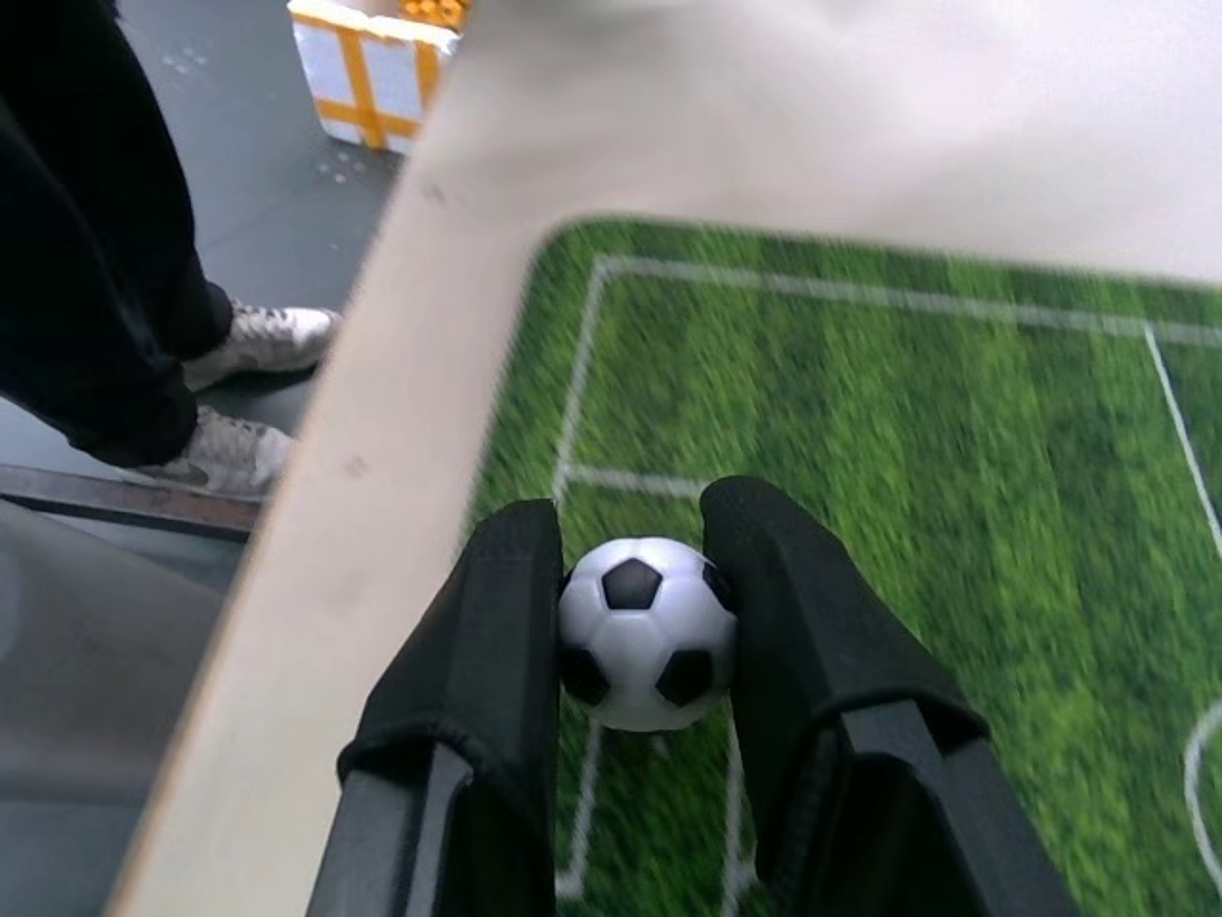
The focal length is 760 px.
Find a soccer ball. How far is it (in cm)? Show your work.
Position in the image: (648, 633)
Edge pixels: (647, 537), (647, 732)
Size in pixels = 732 - 537 = 195 px
True size: about 2.1 cm
Distance = focal length * true size / size in pixels = 760 * 2.1 / 195 = 8.2 cm
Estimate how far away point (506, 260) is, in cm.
15.1
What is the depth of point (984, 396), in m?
0.14
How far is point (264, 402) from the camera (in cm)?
81.6
